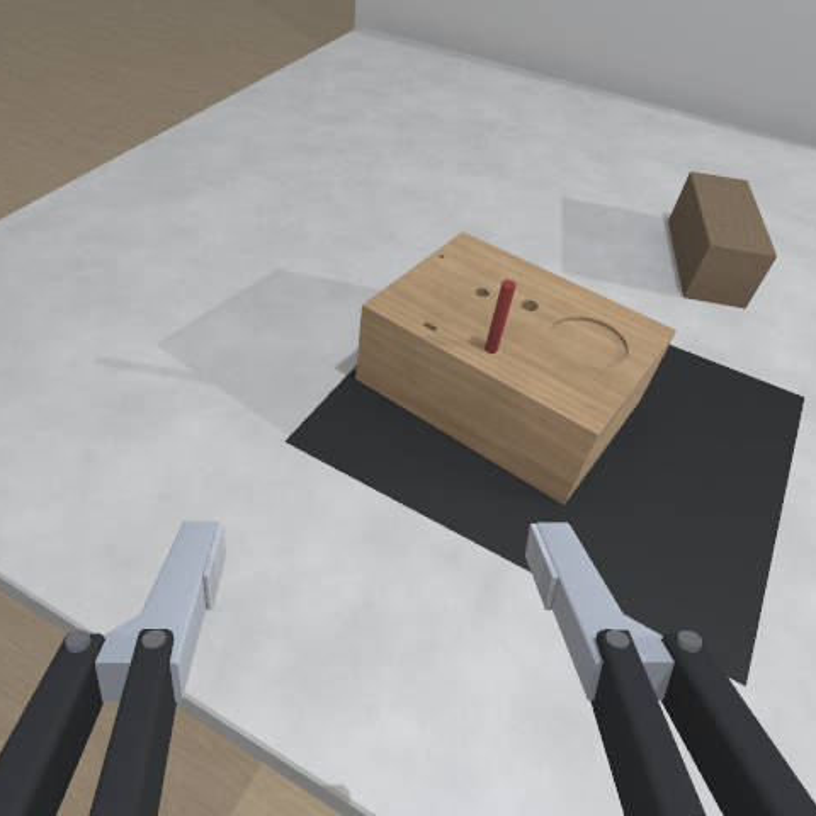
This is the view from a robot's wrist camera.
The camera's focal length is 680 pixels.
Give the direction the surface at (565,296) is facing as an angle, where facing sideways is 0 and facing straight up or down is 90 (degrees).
90 degrees

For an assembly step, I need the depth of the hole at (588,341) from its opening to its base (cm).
0.3 cm

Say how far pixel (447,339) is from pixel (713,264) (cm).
30.0 cm

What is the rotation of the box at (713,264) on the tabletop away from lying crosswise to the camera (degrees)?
81 degrees

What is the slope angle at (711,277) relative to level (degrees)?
90 degrees

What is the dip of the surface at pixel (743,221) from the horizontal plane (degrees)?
0 degrees

